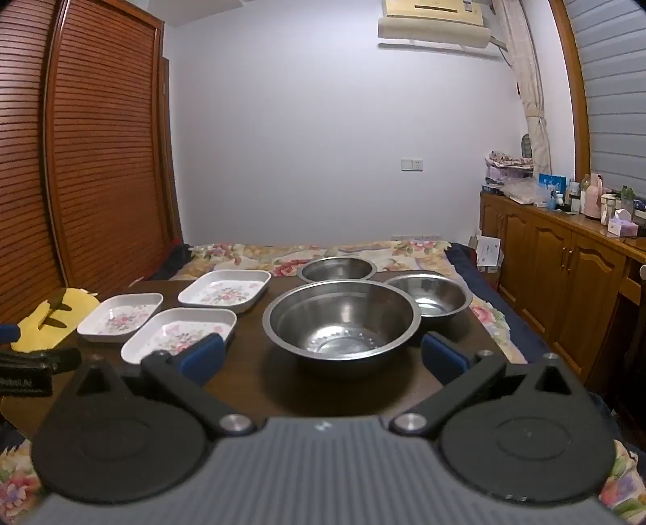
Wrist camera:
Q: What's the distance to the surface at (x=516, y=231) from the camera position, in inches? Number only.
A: 63.5
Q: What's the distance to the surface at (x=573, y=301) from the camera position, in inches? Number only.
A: 41.3
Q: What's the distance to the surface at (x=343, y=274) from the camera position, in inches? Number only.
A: 21.2
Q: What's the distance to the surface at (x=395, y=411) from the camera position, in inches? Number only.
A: 9.7
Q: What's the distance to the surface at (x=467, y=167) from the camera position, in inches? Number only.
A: 82.2
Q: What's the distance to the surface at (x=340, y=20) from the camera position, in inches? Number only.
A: 69.8
